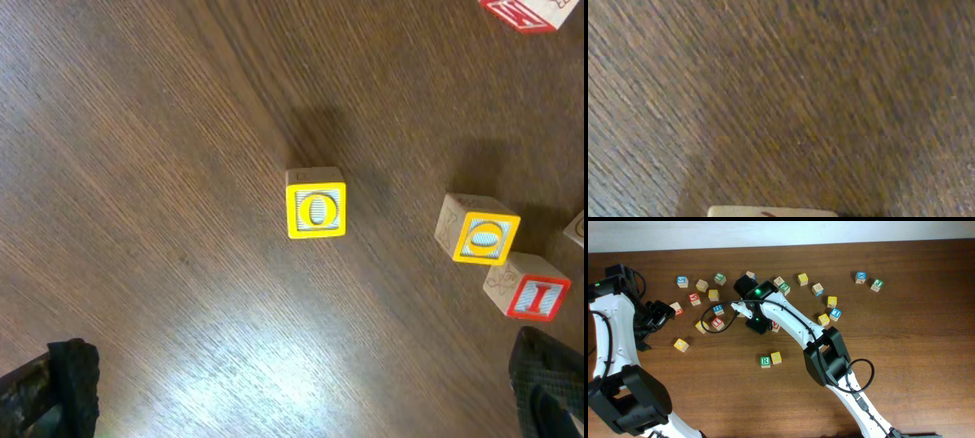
How much distance separates the camera from point (688, 79)? (Unit: cm) Round it.

It's 9 centimetres away.

How much distance separates the camera from point (635, 190)? (Unit: cm) Round it.

It's 9 centimetres away.

How much distance separates the camera from point (829, 107)? (Unit: cm) Round it.

It's 9 centimetres away.

How much distance separates the camera from point (874, 39)? (Unit: cm) Round it.

It's 9 centimetres away.

How much distance separates the camera from point (773, 196)? (Unit: cm) Round it.

It's 9 centimetres away.

How much distance separates the camera from point (915, 119)? (Unit: cm) Round it.

It's 9 centimetres away.

